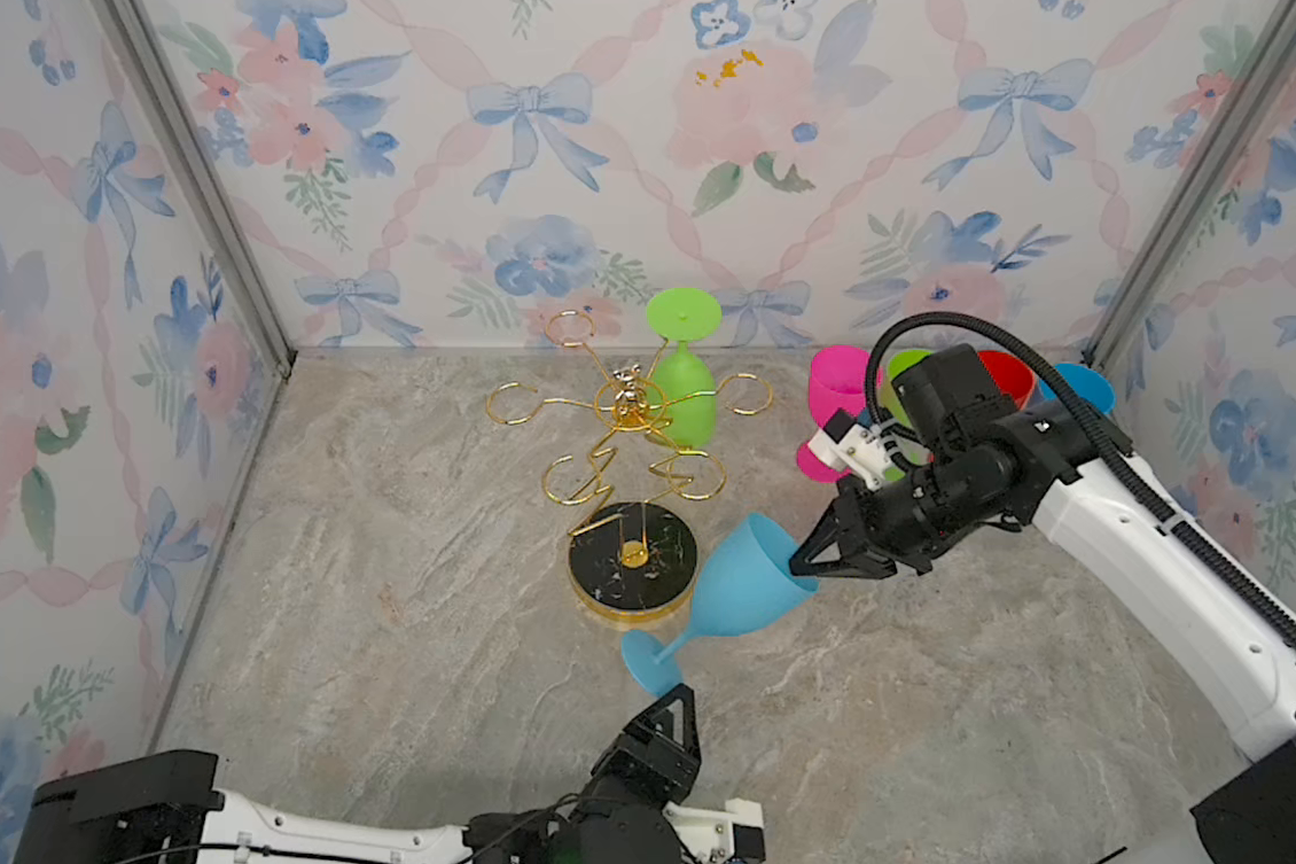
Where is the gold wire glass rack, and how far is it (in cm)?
(632, 553), 99.9 cm
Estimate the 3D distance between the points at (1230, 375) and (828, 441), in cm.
59.3
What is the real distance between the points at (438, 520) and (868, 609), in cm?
52.6
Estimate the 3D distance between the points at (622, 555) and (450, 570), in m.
0.206
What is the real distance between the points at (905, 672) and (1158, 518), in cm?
47.7
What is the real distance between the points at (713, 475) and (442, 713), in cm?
43.6
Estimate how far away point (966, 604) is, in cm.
98.8
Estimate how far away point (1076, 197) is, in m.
1.078
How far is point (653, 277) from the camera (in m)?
1.174
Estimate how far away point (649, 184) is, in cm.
106.7
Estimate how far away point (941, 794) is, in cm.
85.3
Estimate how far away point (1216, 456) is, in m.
1.033
